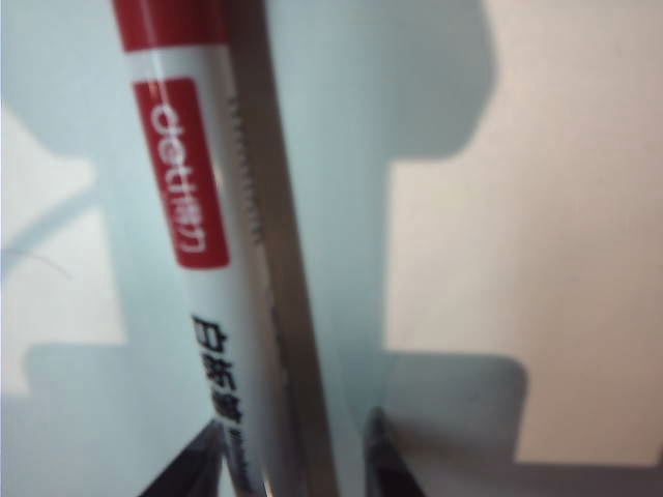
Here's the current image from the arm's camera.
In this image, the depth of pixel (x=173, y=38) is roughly 0.065 m.
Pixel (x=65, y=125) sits 0.085 m from the camera.
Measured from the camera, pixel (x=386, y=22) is 0.074 m away.
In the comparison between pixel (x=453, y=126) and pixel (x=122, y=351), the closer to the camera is pixel (x=453, y=126).
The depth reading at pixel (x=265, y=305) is 0.082 m.
